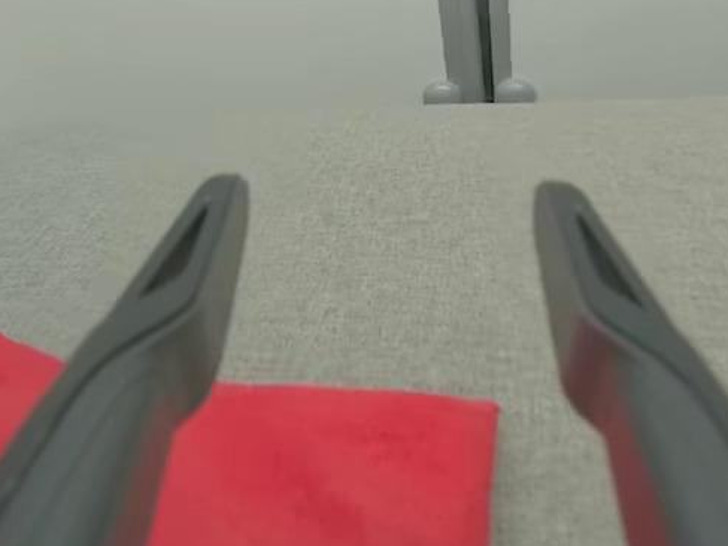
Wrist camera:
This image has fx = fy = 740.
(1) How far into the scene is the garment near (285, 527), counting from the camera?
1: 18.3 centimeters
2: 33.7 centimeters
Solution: 1
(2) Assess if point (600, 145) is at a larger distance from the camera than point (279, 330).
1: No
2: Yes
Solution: 2
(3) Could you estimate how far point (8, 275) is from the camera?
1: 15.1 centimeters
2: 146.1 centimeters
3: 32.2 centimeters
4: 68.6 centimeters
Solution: 3
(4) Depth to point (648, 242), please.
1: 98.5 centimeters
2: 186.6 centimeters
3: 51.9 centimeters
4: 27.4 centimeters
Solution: 4
